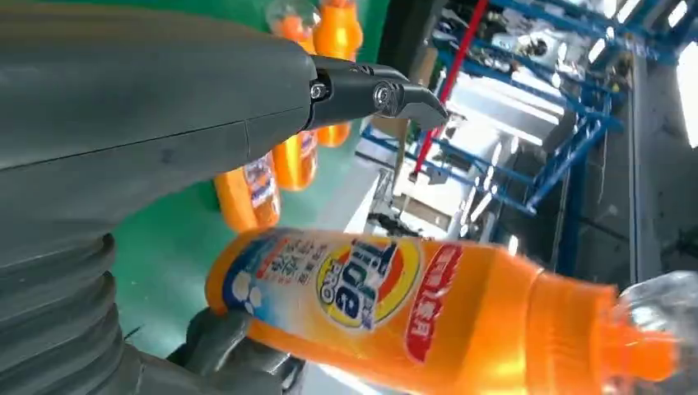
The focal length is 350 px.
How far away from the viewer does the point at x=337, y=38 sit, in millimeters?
Approx. 543 mm
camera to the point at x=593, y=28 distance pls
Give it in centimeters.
Approx. 239.9 cm
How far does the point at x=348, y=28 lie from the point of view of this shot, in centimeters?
Approx. 54.4 cm
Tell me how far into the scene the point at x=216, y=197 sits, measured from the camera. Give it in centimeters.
Approx. 51.4 cm
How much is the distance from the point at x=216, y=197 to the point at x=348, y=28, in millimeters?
Approx. 327 mm
